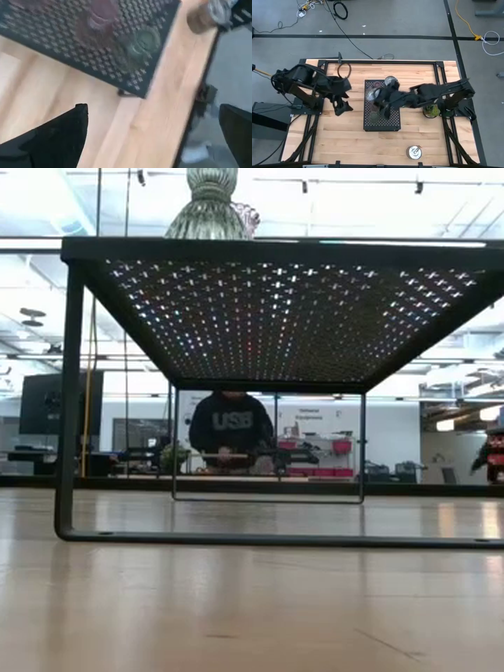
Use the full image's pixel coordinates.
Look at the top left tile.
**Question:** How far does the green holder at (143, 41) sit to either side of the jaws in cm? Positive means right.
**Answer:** -0.4

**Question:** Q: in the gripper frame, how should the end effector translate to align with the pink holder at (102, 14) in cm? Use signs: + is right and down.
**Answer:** [-5.7, -5.0]

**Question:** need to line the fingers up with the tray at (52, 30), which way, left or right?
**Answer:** left

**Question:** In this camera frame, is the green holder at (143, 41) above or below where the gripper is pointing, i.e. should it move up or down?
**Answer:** up

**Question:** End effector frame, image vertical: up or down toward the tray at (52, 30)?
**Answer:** up

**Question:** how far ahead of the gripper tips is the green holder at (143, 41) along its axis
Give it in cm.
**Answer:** 16.8

